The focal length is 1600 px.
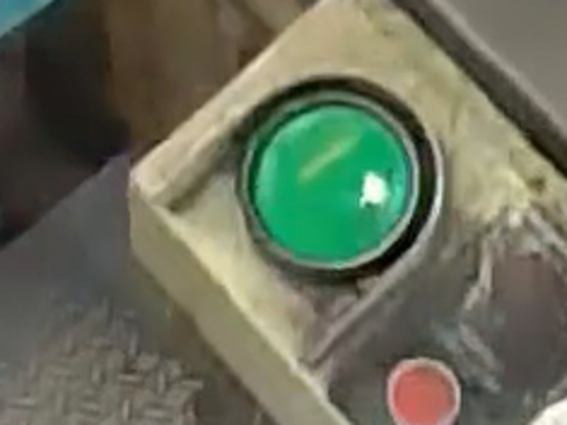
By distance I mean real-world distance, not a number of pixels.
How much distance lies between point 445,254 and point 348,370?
62mm

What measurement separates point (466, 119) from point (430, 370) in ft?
0.343

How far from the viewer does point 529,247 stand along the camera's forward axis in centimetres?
65.3

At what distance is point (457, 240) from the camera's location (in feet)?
2.158

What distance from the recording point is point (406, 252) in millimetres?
659

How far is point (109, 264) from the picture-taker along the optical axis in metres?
1.378

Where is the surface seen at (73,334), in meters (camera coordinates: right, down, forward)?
(-0.177, 0.103, 1.347)

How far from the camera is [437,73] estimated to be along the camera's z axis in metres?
0.665

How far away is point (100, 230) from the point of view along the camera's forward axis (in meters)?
1.393

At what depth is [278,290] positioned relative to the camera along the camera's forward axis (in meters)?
0.660

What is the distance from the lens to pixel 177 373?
1339 mm

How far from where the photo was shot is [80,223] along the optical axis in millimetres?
1395

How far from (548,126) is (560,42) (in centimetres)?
5.3

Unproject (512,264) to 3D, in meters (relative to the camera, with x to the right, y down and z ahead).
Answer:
(0.093, 0.021, 0.653)

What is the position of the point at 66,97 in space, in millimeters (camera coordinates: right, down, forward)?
(-220, -116, 1608)

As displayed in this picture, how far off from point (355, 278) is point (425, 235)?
35 millimetres

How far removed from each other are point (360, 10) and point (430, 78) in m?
0.042
